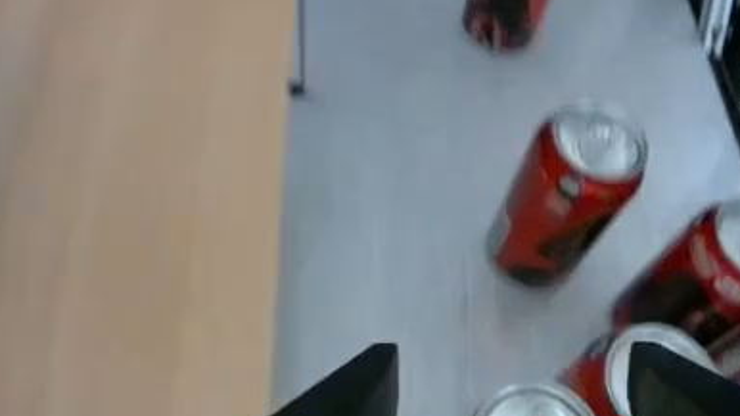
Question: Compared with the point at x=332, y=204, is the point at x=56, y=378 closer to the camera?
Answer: yep

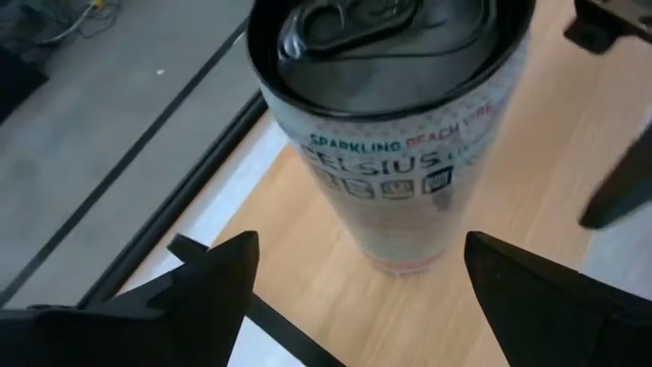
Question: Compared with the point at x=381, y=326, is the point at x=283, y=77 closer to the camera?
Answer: yep

